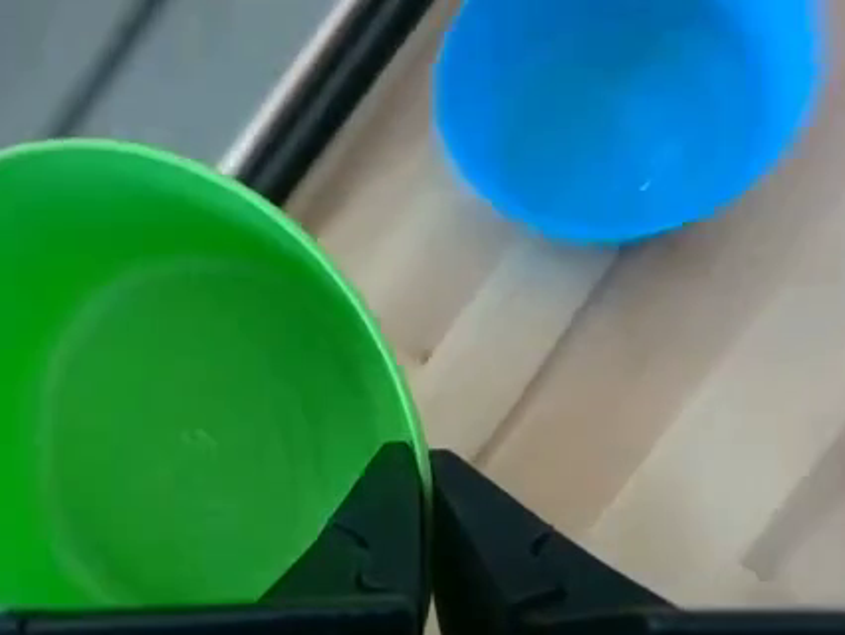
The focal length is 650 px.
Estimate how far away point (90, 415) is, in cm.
14.9
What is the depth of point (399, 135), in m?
0.281
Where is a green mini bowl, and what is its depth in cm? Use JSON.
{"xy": [102, 407], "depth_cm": 14.9}
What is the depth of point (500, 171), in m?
0.261
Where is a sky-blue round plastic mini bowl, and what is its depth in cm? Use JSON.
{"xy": [623, 106], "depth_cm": 25.4}
